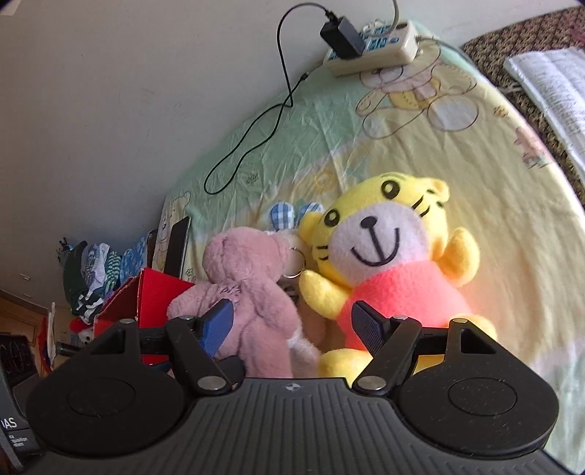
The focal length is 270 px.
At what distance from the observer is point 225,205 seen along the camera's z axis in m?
0.491

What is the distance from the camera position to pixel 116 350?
0.070 meters

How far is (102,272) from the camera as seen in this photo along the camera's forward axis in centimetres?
76.2

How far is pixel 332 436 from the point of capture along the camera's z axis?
0.040 meters

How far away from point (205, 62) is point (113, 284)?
75.9 cm

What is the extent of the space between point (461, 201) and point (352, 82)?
0.283m

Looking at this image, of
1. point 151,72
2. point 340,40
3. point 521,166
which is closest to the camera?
point 521,166

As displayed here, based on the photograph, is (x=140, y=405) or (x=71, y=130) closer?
(x=140, y=405)

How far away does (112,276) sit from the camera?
798 millimetres

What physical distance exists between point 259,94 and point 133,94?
0.287 meters

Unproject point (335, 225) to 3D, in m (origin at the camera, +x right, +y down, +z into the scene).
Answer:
(0.033, -0.008, 0.212)

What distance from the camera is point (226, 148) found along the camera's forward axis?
1.921 ft

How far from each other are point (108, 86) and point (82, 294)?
2.227 ft

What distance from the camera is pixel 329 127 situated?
385 millimetres

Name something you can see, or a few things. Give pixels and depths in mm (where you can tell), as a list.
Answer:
- tiger plush (377,241): 187 mm
- pink plush (249,303)

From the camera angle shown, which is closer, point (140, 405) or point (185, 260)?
point (140, 405)

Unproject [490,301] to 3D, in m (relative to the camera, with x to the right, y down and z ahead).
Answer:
(0.162, 0.054, 0.178)

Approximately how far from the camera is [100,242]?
92.1 centimetres
